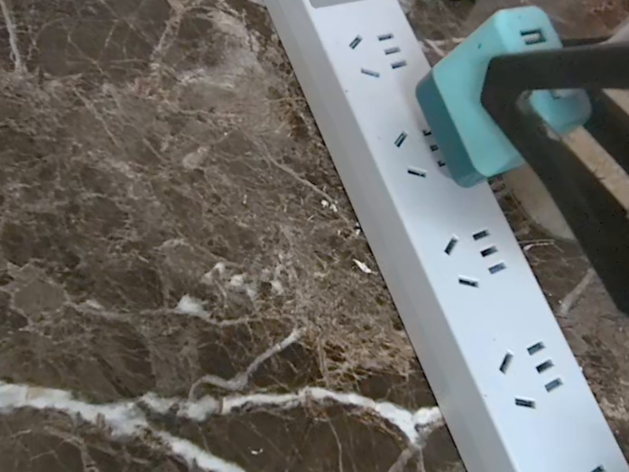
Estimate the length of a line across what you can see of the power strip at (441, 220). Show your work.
Physical size ≈ 5.0 cm
Edge pixels: (375, 254), (493, 195)
Size in pixels = sqrt((493 - 375)^2 + (254 - 195)^2) = 132 px
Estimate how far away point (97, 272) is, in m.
0.208
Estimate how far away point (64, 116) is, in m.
0.225
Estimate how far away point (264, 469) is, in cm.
20.2
